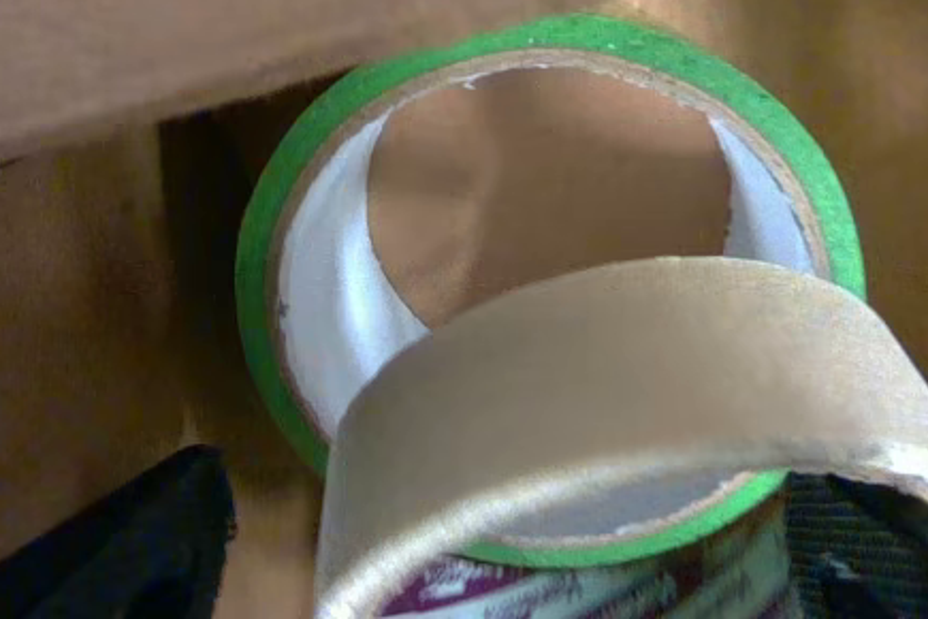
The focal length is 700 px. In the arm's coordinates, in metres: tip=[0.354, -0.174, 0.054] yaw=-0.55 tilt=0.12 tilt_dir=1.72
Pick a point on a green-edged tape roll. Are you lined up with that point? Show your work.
Green-edged tape roll: at (600, 35)
Going straight down, the gripper lands at: (536, 301)
Offset right in the image ≈ 0.009 m
Offset up in the image ≈ 0.058 m
Image right, in the arm's axes = (cos(yaw), sin(yaw)) = (cos(-0.55), sin(-0.55)) = (0.853, -0.523)
Image up, in the arm's axes = (-sin(yaw), cos(yaw)) = (0.523, 0.853)
Move = offset right × image right + offset up × image up = 0.009 × (0.853, -0.523) + 0.058 × (0.523, 0.853) = (0.038, 0.045) m
Goal = tip + move = (0.354, -0.174) + (0.038, 0.045) = (0.392, -0.129) m
Distance to move = √(0.038² + 0.045²) = 0.059 m
Lined up (within 0.02 m)? 0.059 ≥ 0.02, so no
